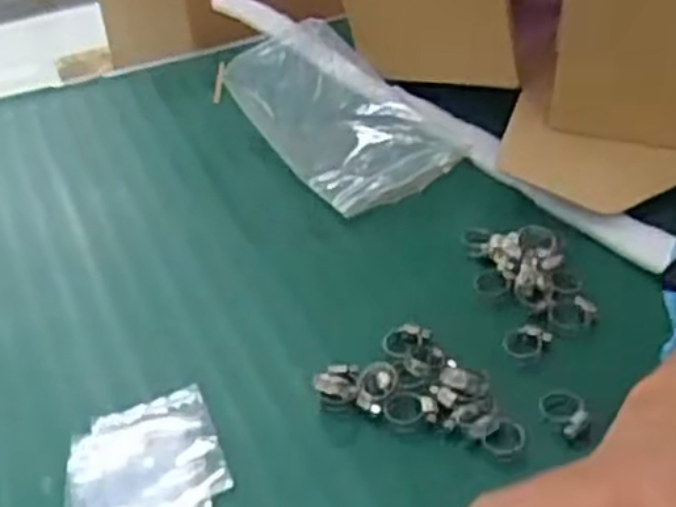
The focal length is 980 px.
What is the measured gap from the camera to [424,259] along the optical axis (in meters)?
0.615

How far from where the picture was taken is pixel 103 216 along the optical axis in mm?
692

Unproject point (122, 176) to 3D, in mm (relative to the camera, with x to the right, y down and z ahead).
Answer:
(-158, -57, 731)

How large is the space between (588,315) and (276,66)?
315mm

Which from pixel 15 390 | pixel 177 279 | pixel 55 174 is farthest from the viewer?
pixel 55 174

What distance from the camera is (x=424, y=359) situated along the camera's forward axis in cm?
53.3

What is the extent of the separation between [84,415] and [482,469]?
0.218m

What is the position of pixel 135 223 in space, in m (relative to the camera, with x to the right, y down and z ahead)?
(-0.140, -0.020, 0.688)

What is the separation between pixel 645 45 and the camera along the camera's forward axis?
0.605 metres

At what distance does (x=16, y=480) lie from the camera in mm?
505

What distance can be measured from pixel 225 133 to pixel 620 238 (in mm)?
308

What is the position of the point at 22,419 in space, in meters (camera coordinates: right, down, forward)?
(-0.170, 0.090, 0.537)

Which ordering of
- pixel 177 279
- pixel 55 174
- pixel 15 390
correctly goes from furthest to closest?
pixel 55 174 → pixel 177 279 → pixel 15 390

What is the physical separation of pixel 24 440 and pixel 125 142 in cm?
29.1

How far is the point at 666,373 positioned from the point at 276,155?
1.413 feet

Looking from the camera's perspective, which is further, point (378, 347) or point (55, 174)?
point (55, 174)

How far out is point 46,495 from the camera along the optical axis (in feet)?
1.630

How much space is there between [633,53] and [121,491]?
1.307 ft

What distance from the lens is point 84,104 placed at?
793mm

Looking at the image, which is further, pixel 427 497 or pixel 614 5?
pixel 614 5

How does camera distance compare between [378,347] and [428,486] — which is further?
[378,347]

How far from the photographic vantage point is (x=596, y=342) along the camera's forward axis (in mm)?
543

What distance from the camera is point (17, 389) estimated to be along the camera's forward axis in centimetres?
55.3
